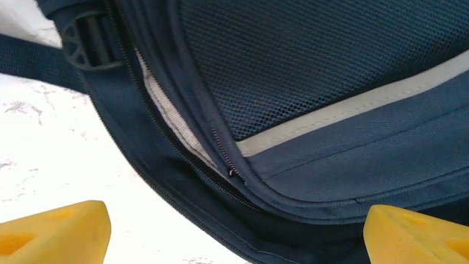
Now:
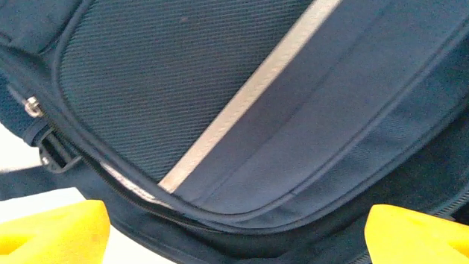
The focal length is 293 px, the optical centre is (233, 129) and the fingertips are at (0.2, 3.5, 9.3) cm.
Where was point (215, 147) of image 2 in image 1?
[314, 131]
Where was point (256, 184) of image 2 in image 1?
[327, 180]
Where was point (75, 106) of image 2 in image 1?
[186, 12]
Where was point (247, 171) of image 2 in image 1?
[325, 165]
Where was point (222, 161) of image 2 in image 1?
[311, 147]
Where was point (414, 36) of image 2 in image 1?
out of view
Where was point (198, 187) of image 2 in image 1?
[273, 161]
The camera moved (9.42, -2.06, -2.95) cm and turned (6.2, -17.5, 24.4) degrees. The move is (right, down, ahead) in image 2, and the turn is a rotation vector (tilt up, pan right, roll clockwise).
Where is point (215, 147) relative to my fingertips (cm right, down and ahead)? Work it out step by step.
In image 1: (314, 131)
Lens distortion: small
With the camera's turn undone = (314, 131) rotated by (-6.2, 17.5, -24.4) degrees = (419, 105)
Shift in x = 419 - 215 = 204 px
Pixels from centre = 419 - 233 = 186 px
Depth = (focal length × move right - pixels from centre × move ahead) / shift = (293 × 9.42 - 186 × (-2.95)) / 204 = (2760.06 - (-548.7)) / 204 = 3308.76 / 204 = 16.2 cm
Right of the camera = (x - centre x) × depth / focal length = (215 - 233) × 16.2 / 293 = -1.0 cm
Down from the camera = (y - centre y) × depth / focal length = (147 - 129) × 16.2 / 293 = 1.0 cm
From the fingertips = (right, down, depth) - fingertips = (-1.0, 1.0, 16.2) - (0.2, 3.5, 9.3) = (-1.2, -2.5, 6.9) cm
If I closed now, would that point be between the fingertips? no
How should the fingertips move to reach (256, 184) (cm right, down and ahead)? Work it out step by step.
In image 1: (327, 180)
Lens distortion: small
With the camera's turn undone = (327, 180) rotated by (-6.2, 17.5, -24.4) degrees = (465, 151)
Shift in x = 465 - 256 = 209 px
Pixels from centre = 465 - 233 = 232 px
Depth = (focal length × move right - pixels from centre × move ahead) / shift = (293 × 9.42 - 232 × (-2.95)) / 209 = (2760.06 - (-684.4)) / 209 = 3444.46 / 209 = 16.5 cm
Right of the camera = (x - centre x) × depth / focal length = (256 - 233) × 16.5 / 293 = 1.3 cm
Down from the camera = (y - centre y) × depth / focal length = (184 - 129) × 16.5 / 293 = 3.1 cm
From the fingertips = (right, down, depth) - fingertips = (1.3, 3.1, 16.5) - (0.2, 3.5, 9.3) = (1.1, -0.4, 7.2) cm
If I closed now, would that point be between the fingertips? no
